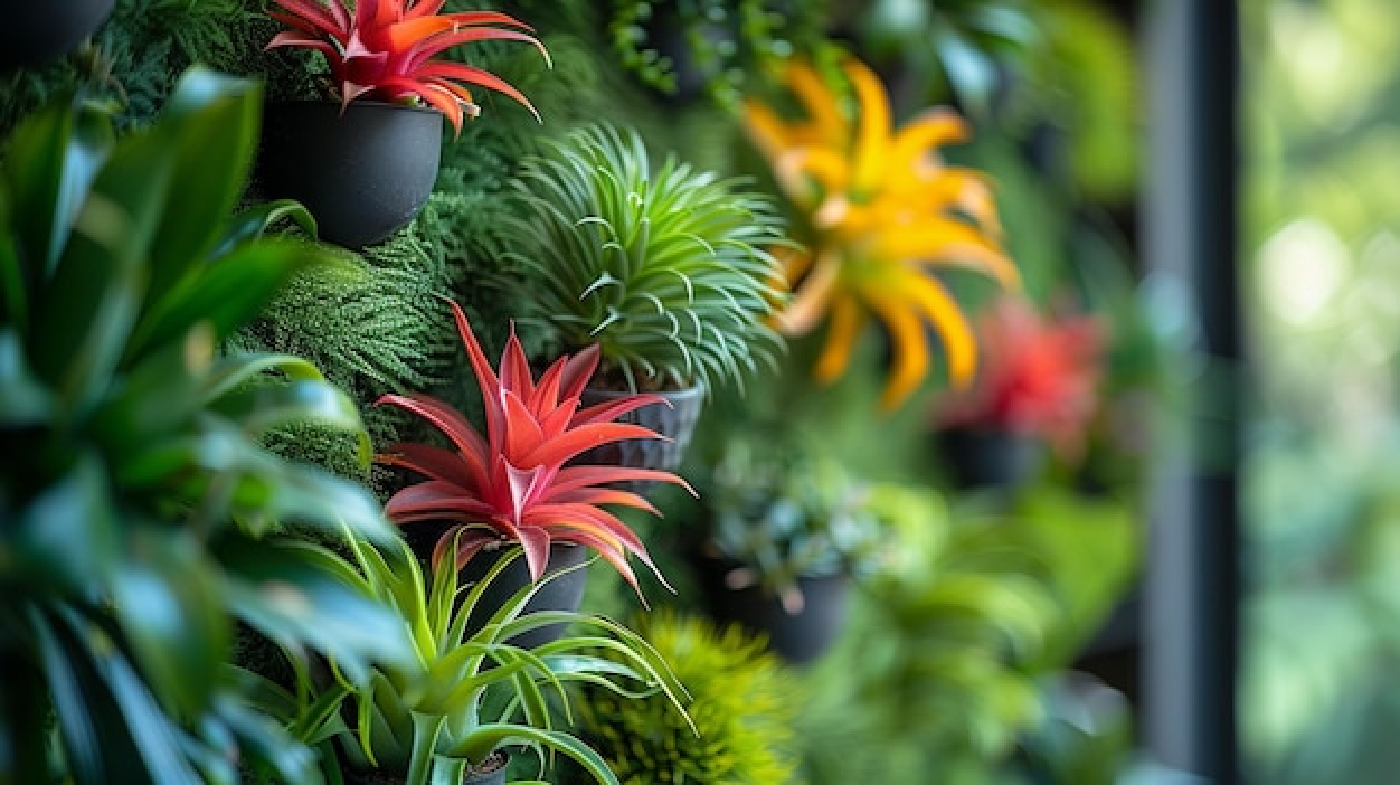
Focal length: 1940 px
Test: the black plant pot at (352, 164) width greater than 0.8 feet? (Y/N)

N

In actual size, not how it looks in the picture, is the yellow bromeliad plant at (880, 224) or the plant rosette at (524, 464) bigger?

yellow bromeliad plant

Give the 3D distance separating the black plant pot at (352, 164) and the yellow bromeliad plant at (880, 224). (in feet) Round it. Digits only.

2

